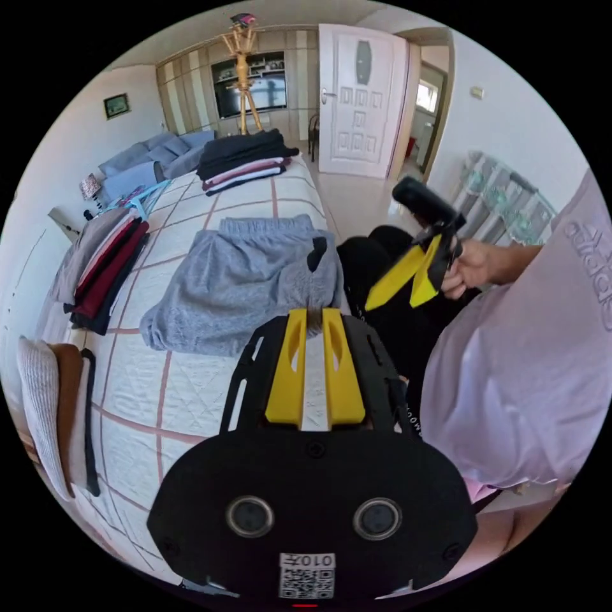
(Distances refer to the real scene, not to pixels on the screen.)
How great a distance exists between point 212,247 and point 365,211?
1.97 meters

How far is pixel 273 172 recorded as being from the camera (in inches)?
25.74

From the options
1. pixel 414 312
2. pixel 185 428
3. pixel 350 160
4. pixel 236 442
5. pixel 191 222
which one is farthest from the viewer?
pixel 350 160

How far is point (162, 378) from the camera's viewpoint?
0.27 meters

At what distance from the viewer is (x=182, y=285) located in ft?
1.08

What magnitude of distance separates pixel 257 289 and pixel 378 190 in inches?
106.07

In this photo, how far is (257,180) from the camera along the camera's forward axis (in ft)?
2.15

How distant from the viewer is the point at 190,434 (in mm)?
226

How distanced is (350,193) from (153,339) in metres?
2.55

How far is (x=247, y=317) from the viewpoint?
1.007 feet

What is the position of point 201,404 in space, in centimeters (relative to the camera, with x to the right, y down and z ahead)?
(-18.6, 16.0, 25.5)

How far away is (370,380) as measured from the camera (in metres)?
0.07

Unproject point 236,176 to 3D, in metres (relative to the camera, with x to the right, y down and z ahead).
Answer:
(-0.311, -0.590, 0.605)

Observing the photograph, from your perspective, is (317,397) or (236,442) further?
(317,397)

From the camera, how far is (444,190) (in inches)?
45.94

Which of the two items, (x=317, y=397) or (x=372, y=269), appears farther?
(x=372, y=269)

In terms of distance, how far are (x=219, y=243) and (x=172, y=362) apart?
0.29 metres

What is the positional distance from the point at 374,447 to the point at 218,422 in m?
0.29

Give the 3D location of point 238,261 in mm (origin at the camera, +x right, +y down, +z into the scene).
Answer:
(-154, -113, 373)

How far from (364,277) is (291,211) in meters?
0.32

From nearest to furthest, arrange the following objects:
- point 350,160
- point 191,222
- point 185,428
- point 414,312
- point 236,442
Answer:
point 236,442, point 185,428, point 414,312, point 191,222, point 350,160

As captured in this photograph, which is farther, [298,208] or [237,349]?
[298,208]

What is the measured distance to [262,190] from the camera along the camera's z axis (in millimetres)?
600
